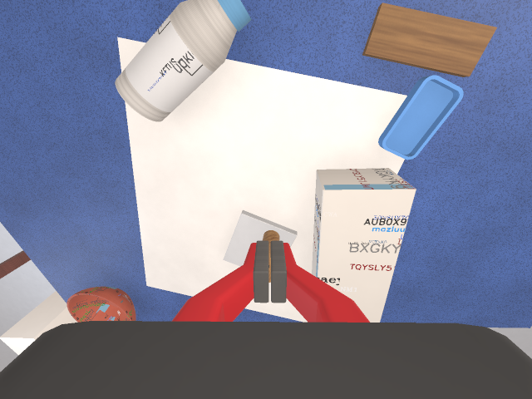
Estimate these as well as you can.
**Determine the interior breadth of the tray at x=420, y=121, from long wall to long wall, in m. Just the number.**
0.031

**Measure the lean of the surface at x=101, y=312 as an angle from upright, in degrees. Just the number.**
45

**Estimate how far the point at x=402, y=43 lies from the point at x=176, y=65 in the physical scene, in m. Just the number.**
0.180

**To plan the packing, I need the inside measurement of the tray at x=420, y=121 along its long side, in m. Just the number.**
0.061

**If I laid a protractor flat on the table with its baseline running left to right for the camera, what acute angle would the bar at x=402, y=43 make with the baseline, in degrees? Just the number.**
11

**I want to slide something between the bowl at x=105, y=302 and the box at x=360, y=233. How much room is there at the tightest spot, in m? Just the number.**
0.288

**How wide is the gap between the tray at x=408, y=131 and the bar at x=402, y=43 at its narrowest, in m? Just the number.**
0.004

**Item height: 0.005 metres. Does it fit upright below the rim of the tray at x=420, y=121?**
Yes.

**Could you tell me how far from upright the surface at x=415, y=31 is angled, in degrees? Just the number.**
90

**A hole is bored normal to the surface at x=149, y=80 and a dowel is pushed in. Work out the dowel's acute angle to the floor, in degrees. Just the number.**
83

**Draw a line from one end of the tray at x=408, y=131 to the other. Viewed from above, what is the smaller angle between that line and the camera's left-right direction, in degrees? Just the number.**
67

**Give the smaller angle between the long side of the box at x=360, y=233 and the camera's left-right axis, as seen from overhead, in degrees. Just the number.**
86

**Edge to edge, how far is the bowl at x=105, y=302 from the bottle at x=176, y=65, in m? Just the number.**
0.289

